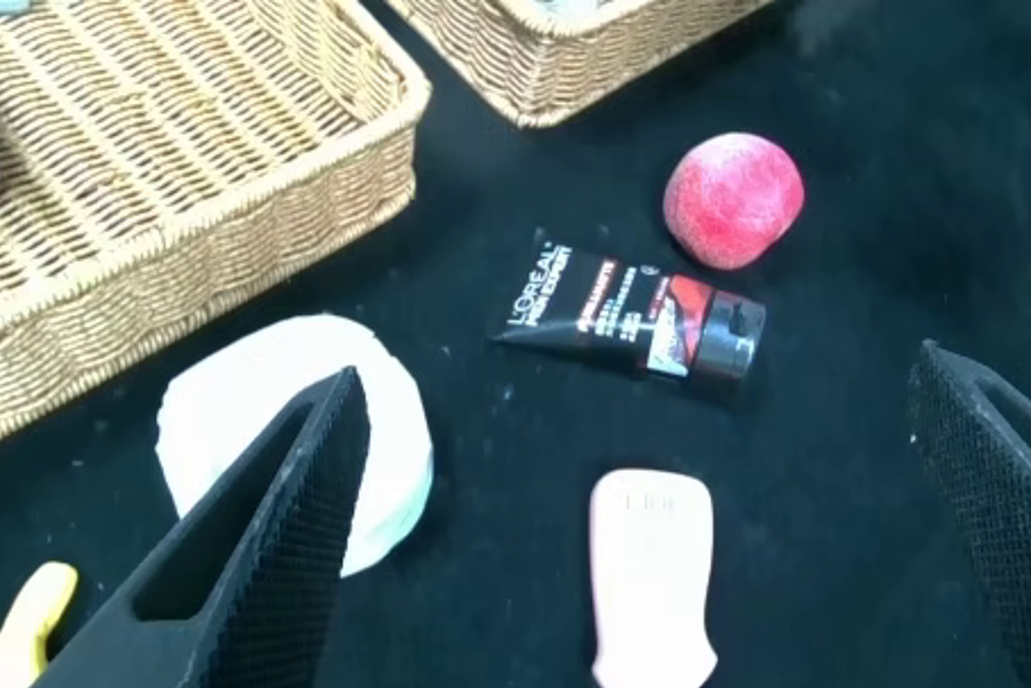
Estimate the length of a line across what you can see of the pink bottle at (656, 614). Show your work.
Physical span ≈ 4.7 cm
Opposite edges: (594, 615), (706, 614)
Apparent span = √((706 - 594)² + (615 - 614)²) = 112 px
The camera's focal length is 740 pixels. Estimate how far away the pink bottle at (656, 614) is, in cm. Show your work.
Depth = focal length · physical span / apparent span = 740 · 4.7 / 112 = 31.1 cm
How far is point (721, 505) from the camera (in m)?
0.36
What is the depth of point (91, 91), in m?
0.35
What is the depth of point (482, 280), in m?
0.38
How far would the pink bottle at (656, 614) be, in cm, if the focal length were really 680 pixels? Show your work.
Depth = focal length · physical span / apparent span = 680 · 4.7 / 112 = 28.5 cm
